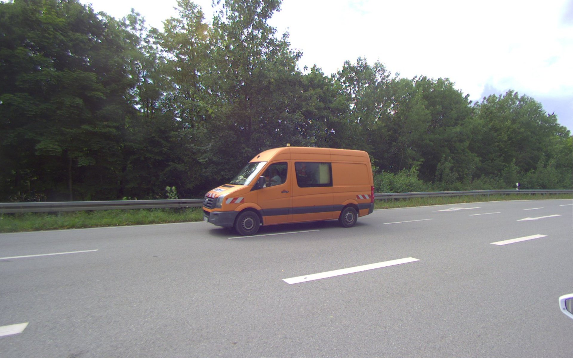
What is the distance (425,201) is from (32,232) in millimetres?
19016

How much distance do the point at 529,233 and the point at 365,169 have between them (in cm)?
507

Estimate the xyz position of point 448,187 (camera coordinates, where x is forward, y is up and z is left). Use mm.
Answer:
(24405, -513, -13311)

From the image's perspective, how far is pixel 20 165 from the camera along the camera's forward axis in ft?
50.9

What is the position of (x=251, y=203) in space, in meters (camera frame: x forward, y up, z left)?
(8.76, -0.66, 1.10)

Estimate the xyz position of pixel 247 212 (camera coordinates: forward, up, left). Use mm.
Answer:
(8792, -908, 1222)

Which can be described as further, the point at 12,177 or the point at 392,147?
the point at 392,147

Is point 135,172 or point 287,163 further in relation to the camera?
point 135,172

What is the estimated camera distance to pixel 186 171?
21.9 meters

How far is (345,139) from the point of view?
23.3 metres

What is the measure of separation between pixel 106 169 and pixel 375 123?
21.1 meters

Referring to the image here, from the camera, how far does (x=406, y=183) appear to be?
2060 centimetres

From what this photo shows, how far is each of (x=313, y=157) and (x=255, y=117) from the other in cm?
787

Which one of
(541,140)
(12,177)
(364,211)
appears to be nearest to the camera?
(364,211)

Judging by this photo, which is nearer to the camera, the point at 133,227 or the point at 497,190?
the point at 133,227

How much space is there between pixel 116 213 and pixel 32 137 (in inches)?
302

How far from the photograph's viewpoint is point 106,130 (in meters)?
14.9

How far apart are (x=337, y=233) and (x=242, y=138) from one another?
25.6 feet

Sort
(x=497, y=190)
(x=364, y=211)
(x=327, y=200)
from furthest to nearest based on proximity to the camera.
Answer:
(x=497, y=190)
(x=364, y=211)
(x=327, y=200)

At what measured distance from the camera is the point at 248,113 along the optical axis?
13772mm

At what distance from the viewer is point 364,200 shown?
10.4m

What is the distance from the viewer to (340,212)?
32.5ft

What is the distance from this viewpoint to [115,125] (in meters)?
17.7
